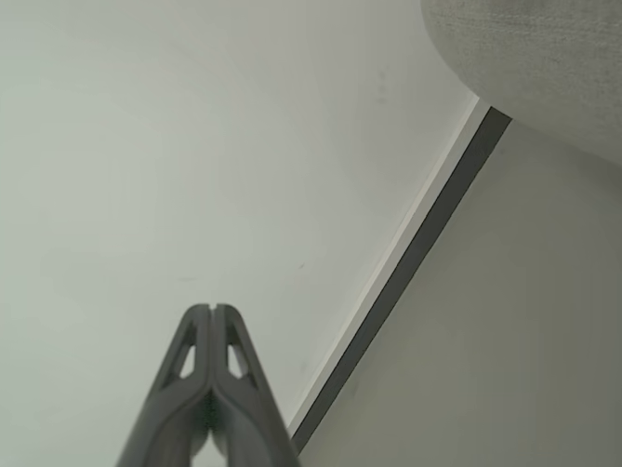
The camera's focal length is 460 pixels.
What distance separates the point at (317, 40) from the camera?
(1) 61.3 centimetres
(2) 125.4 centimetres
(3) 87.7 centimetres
(1) 61.3 centimetres
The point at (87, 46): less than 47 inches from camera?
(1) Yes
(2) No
(1) Yes
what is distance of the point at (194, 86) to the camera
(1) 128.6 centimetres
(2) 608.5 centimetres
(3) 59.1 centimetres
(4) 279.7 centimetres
(3) 59.1 centimetres
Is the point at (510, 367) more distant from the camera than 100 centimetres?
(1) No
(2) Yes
(1) No
